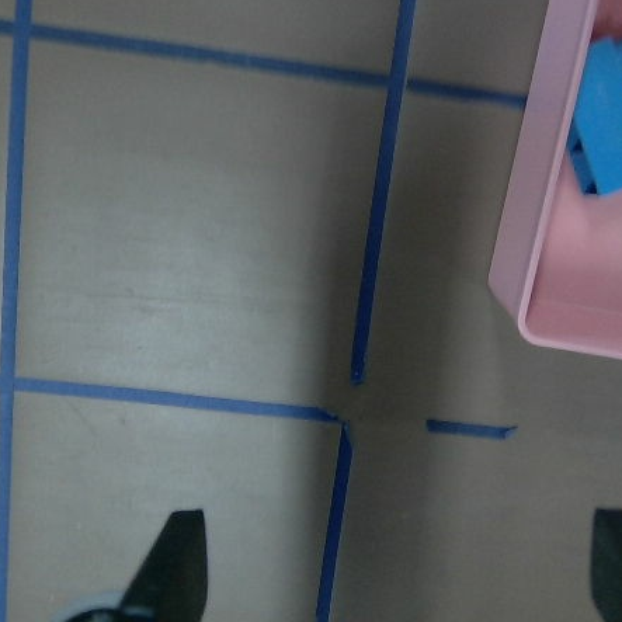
in-plane offset from the gripper axis to the light-blue block near column 617, row 155 (centimeters; use signs: + is right and up) = [+15.5, +11.3]
